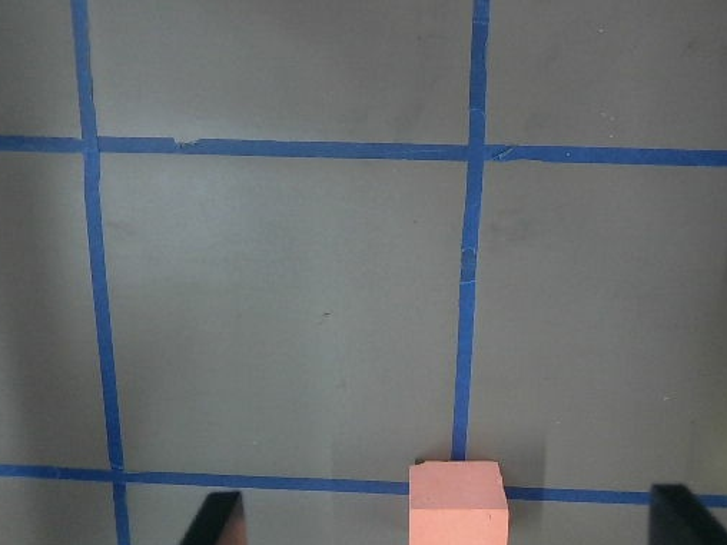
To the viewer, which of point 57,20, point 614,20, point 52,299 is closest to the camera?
point 614,20

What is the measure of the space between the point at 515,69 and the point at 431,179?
0.084 metres

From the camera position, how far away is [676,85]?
0.391m

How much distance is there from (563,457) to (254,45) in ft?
1.122

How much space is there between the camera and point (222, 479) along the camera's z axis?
487 millimetres

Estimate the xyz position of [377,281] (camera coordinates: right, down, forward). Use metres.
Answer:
(0.009, 0.006, 0.439)

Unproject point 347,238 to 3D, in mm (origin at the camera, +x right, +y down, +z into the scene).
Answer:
(-11, -22, 433)

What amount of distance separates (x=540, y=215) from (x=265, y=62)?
19.6cm

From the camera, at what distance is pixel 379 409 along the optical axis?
46.3 cm

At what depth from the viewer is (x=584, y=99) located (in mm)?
398

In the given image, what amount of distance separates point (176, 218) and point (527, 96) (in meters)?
0.236

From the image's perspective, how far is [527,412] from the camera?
1.491 feet

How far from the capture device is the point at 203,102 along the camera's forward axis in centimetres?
41.9

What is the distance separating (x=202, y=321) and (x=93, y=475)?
149 mm

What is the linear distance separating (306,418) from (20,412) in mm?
206

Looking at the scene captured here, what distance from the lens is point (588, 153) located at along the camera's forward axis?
1.333ft

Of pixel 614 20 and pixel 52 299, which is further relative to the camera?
pixel 52 299

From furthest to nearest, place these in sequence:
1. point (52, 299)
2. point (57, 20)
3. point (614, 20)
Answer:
1. point (52, 299)
2. point (57, 20)
3. point (614, 20)

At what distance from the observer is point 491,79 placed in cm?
40.0

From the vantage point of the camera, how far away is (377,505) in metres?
0.482

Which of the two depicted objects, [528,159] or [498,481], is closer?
[528,159]

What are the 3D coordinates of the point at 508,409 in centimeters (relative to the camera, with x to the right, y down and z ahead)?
(10.0, 9.4, 45.5)

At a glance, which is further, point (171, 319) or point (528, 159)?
point (171, 319)
